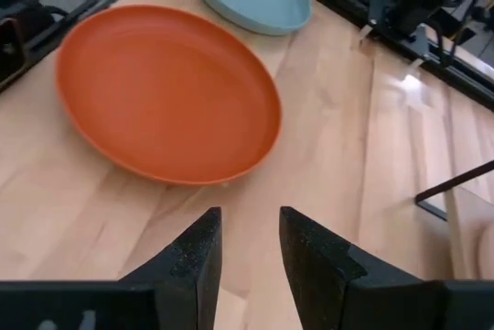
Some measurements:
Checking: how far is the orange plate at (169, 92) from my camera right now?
approx. 10.8 inches
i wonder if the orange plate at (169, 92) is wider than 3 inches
yep
